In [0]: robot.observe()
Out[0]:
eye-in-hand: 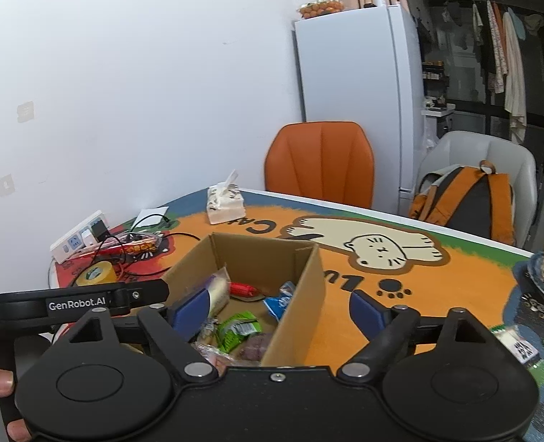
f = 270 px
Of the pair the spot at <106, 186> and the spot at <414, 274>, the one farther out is the spot at <106, 186>.
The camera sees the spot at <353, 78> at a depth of 1020 millimetres.
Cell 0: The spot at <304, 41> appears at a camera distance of 1066 millimetres.
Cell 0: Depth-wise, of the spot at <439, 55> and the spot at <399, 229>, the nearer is the spot at <399, 229>.
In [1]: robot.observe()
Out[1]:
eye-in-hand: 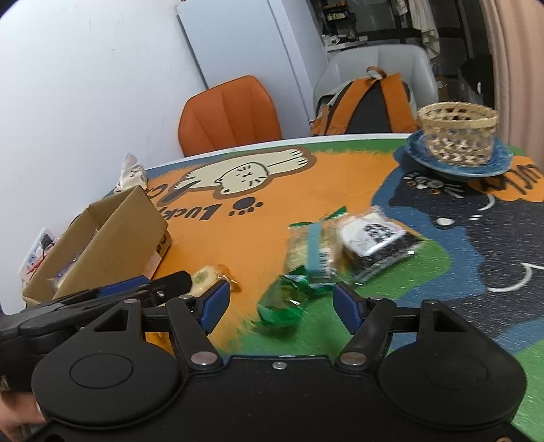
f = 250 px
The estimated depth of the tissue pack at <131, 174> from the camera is 605 millimetres.
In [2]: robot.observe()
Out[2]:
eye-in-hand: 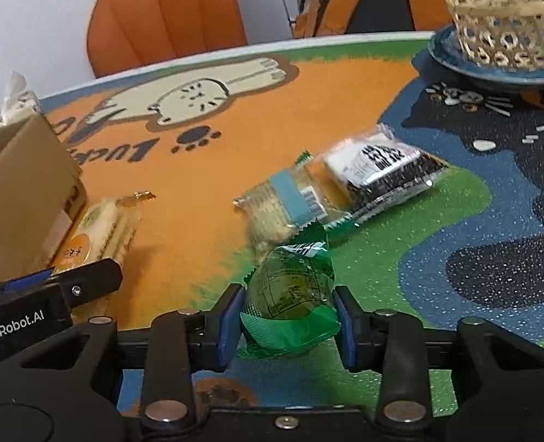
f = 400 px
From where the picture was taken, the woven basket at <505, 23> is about 259 millimetres away.
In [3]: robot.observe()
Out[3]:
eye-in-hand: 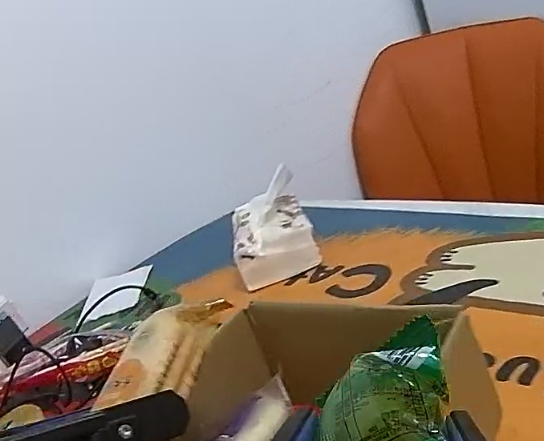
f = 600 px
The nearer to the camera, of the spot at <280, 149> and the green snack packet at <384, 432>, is the green snack packet at <384, 432>.
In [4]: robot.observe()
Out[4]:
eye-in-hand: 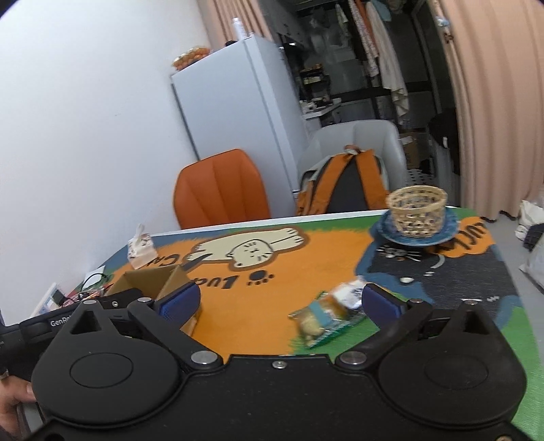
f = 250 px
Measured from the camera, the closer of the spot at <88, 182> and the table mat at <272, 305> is the table mat at <272, 305>.
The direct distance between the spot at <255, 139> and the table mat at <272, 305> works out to 995 millimetres.
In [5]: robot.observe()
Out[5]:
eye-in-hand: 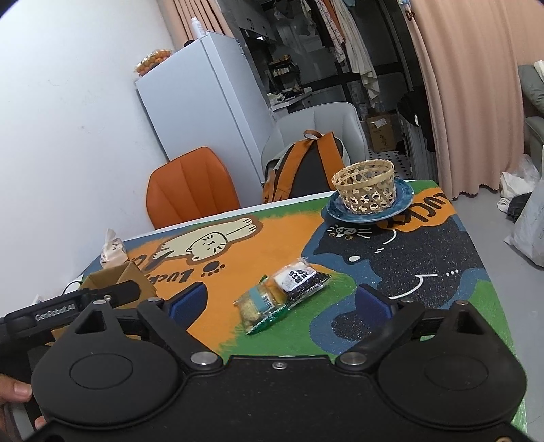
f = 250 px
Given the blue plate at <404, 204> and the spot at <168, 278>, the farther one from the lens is the spot at <168, 278>.
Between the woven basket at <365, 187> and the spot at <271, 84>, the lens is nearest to the woven basket at <365, 187>.
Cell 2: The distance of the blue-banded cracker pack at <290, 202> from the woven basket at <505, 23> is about 229 millimetres.
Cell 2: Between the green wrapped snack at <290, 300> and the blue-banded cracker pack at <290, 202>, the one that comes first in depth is the green wrapped snack.
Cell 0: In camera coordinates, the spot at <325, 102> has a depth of 1149 millimetres.
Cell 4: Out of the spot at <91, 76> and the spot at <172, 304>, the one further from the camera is the spot at <91, 76>.
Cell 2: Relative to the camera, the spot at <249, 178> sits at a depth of 323 millimetres.
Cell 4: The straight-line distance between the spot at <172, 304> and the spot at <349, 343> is 264 millimetres.
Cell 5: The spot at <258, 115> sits 1310 millimetres from the camera.
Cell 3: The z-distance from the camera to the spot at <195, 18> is 951 millimetres.
